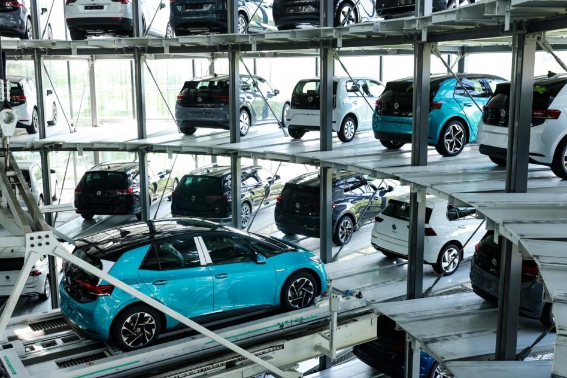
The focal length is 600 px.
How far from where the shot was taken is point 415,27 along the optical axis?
8.27 meters

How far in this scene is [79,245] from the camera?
7.07 metres

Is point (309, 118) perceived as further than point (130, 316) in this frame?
Yes

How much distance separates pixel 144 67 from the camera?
20.1m

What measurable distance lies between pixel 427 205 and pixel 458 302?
1863 mm

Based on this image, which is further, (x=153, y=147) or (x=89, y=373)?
(x=153, y=147)

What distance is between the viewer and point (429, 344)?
7.59 metres

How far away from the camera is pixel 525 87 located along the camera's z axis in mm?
7067

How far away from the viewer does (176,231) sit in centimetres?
722

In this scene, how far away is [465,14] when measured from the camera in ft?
22.7

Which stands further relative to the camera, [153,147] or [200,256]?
[153,147]

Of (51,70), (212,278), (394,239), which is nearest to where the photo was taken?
(212,278)

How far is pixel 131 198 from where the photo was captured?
13.5 meters

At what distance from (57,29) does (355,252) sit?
12732 mm

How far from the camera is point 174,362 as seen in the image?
21.1ft

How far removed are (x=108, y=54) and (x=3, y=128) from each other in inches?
352

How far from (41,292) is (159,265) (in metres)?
7.98

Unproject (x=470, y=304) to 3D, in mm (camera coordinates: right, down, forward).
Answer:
(2762, 1699, 8910)

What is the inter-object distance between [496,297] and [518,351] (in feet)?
2.85

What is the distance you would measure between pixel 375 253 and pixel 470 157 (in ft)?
9.58

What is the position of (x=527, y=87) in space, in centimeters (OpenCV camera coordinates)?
(287, -119, 708)

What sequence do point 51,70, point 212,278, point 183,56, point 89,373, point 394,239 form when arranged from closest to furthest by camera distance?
1. point 89,373
2. point 212,278
3. point 394,239
4. point 183,56
5. point 51,70

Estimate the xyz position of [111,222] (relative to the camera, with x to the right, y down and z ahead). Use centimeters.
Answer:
(-408, 79, 1423)
